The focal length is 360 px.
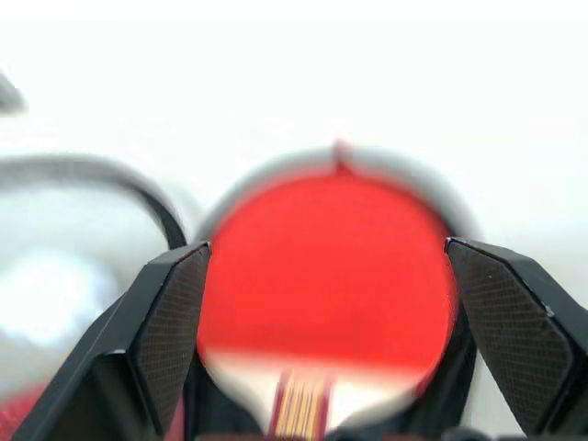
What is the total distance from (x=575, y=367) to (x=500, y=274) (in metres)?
0.022

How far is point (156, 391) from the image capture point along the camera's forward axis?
0.215ft

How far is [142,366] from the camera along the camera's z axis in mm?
61

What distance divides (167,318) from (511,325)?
69mm

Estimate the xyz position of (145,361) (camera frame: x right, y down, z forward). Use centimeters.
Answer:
(-2.5, 2.4, 6.2)

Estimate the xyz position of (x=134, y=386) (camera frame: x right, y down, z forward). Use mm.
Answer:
(-26, 28, 61)

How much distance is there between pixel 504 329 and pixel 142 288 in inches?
2.95

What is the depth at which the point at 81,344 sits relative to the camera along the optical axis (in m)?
0.061

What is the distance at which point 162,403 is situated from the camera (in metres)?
0.068

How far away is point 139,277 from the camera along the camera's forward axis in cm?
7.3

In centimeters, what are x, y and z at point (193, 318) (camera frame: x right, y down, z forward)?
(-2.3, 2.4, 8.7)

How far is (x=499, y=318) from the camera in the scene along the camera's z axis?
3.08 inches

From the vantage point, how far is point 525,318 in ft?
0.226

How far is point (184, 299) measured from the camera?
81 millimetres

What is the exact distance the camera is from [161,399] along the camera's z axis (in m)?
0.067
